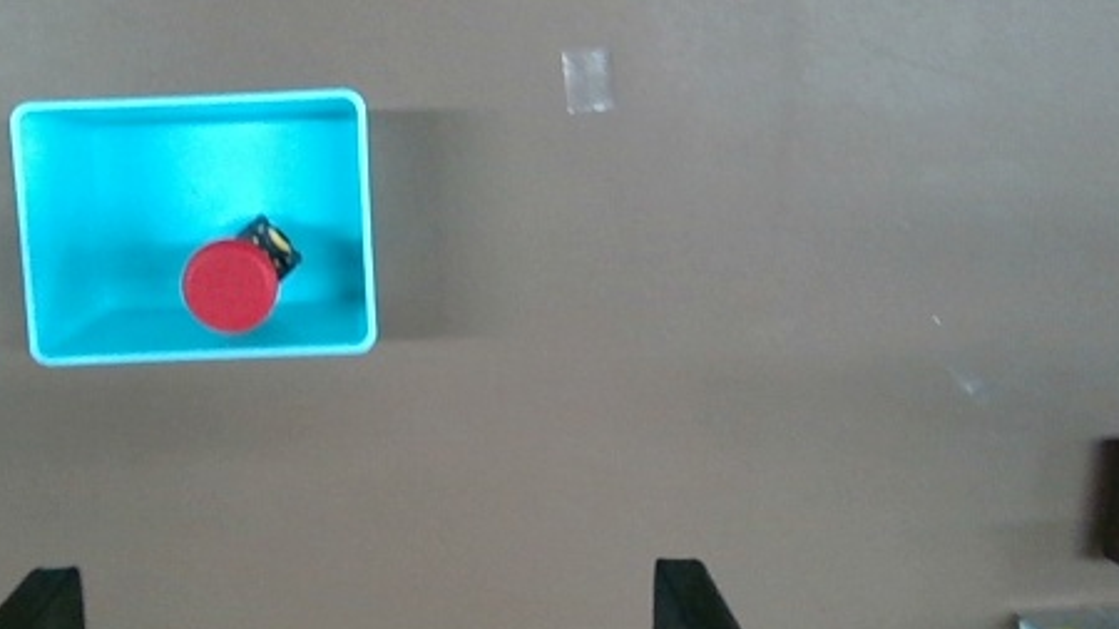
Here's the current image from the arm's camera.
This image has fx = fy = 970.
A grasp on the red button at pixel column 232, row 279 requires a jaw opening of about 3.8 cm.
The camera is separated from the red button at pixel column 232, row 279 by 38.7 cm.
